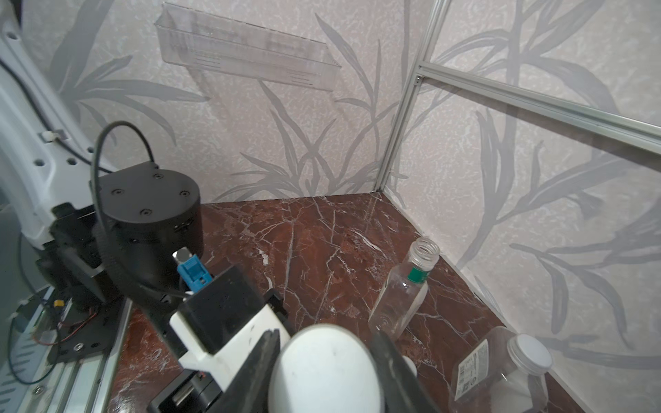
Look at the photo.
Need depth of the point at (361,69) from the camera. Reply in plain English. Close to 65.6 cm.
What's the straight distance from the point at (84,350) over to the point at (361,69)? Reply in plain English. Estimated: 78.8 cm.
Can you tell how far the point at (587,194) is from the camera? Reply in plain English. It's 41.0 cm away.
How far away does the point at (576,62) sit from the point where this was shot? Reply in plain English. Approximately 41.1 cm.
